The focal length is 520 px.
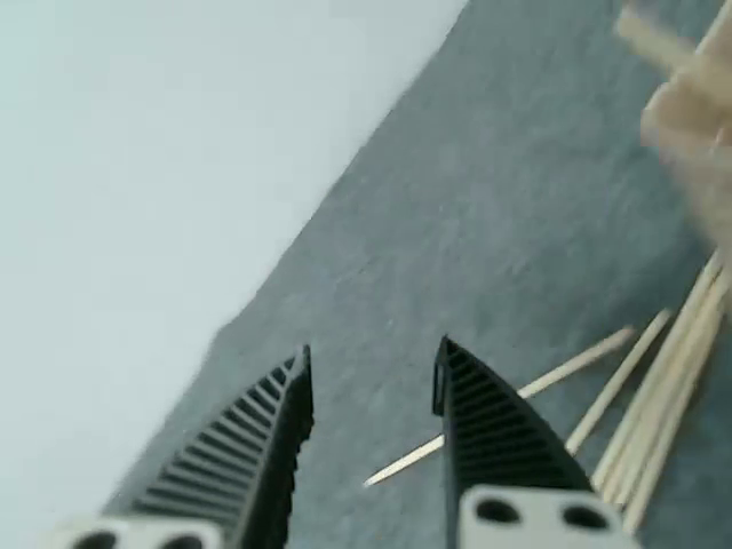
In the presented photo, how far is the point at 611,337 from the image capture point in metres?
0.277

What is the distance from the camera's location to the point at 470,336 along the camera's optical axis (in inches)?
12.56

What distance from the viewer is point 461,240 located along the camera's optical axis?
34.8cm

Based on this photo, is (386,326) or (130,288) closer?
(386,326)

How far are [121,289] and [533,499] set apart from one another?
1.623 ft

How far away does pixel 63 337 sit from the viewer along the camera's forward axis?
1.630 feet

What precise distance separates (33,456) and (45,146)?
0.329 meters

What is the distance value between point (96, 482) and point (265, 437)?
1.905 ft

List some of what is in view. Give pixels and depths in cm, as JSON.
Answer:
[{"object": "loose chopsticks", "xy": [652, 395], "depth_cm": 25.4}]

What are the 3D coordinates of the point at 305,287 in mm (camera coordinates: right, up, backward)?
(-39, -15, -417)

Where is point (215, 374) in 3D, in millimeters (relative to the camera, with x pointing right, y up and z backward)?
(-116, -88, -435)

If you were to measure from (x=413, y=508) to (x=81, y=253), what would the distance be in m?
0.354

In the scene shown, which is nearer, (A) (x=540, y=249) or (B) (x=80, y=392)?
(A) (x=540, y=249)

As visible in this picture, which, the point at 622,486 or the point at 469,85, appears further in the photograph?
the point at 469,85

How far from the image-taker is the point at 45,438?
532 millimetres

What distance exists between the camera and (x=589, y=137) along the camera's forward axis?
1.083ft

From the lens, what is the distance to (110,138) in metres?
0.421

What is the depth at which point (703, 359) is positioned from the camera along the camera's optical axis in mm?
249
